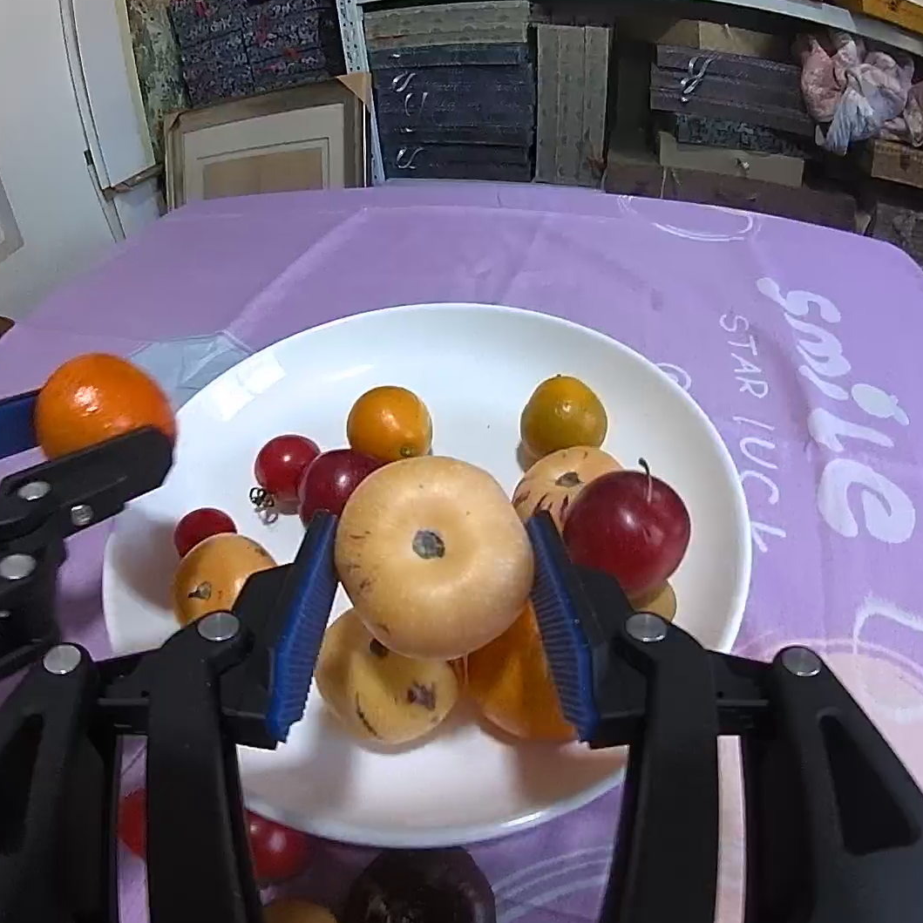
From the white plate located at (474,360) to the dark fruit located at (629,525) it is 159mm.
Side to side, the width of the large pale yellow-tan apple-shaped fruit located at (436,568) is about 39mm.
